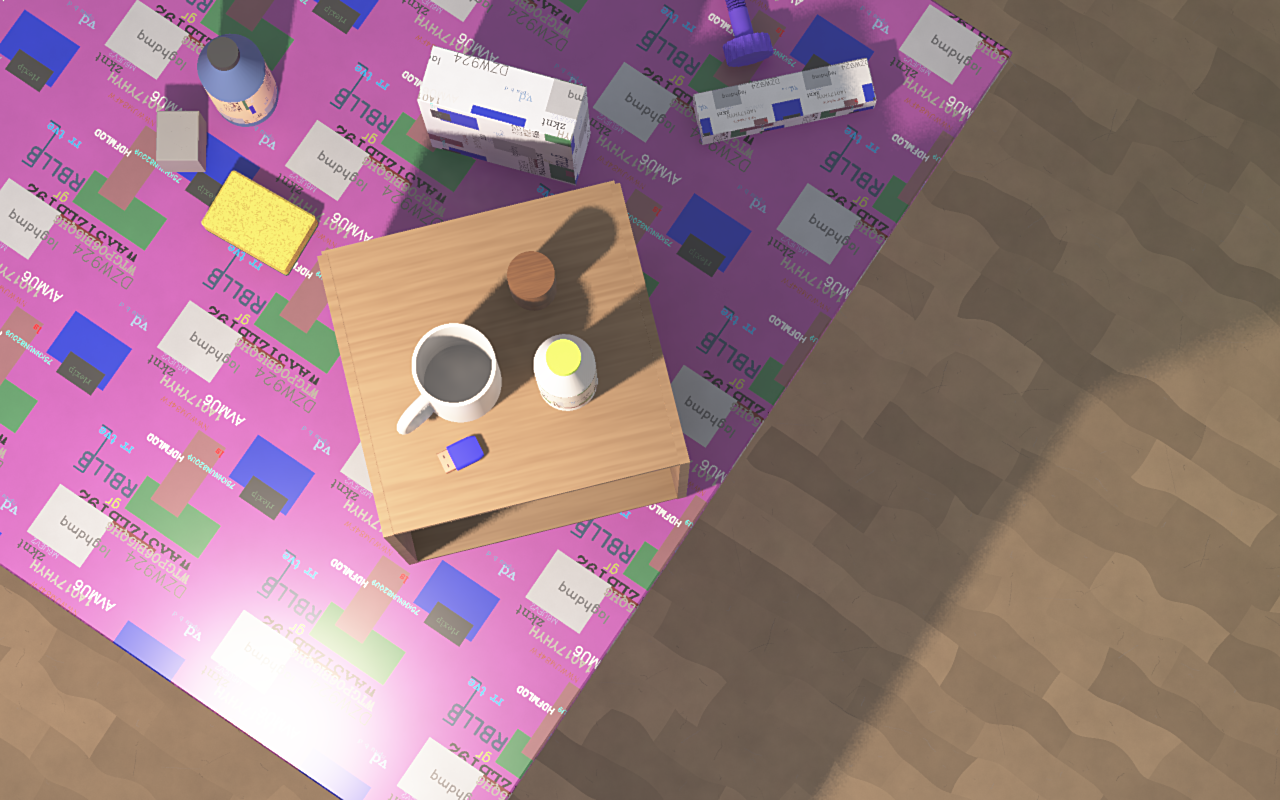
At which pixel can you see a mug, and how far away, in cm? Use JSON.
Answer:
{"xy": [452, 377], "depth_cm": 275.7}

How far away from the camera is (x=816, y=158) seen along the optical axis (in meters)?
3.089

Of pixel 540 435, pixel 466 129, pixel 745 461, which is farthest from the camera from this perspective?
pixel 745 461

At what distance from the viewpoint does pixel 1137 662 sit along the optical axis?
375.3 centimetres

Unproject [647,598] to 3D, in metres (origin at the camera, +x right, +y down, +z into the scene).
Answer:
(0.009, 0.243, 3.766)

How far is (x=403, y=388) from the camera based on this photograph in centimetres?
276.0

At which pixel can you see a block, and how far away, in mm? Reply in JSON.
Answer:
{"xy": [181, 141], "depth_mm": 3037}

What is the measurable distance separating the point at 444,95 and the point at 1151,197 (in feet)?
4.093

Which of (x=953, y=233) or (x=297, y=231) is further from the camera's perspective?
(x=953, y=233)

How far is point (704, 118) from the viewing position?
3056 millimetres

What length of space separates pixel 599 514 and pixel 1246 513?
1.082 meters

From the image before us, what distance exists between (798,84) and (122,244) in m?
0.693

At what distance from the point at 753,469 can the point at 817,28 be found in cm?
82.2

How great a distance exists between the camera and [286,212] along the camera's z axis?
3048 mm

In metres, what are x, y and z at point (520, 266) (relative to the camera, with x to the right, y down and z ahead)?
(-0.105, -0.117, 2.706)

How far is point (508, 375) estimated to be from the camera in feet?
9.058

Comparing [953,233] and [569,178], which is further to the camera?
[953,233]

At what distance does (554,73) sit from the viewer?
3.102 meters

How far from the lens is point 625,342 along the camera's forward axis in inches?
108.84
